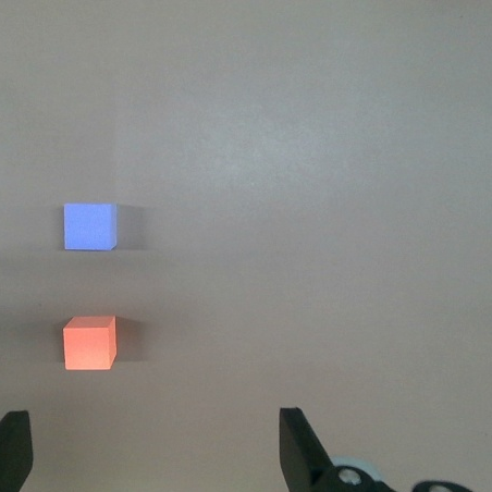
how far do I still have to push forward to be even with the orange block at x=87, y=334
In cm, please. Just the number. 40.3
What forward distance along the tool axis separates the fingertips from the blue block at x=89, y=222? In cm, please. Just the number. 39.6
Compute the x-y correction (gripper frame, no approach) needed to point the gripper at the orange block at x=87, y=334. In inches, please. left by 4.6, down by 3.3
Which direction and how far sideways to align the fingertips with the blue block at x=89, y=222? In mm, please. left by 107
